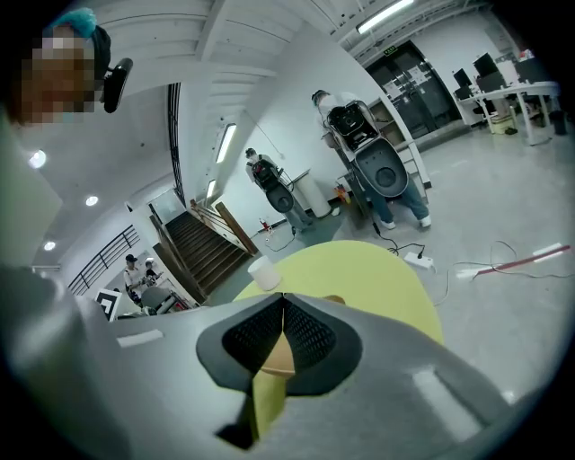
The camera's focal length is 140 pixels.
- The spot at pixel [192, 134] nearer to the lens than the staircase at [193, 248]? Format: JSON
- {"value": true}
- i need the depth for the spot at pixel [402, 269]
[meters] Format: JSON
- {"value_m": 0.195}
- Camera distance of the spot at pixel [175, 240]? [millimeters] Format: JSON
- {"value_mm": 3509}
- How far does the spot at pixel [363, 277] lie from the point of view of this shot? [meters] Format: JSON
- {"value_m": 0.245}
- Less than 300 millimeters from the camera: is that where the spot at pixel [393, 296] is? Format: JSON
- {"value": true}
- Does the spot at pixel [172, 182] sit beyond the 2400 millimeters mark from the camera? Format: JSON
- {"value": true}
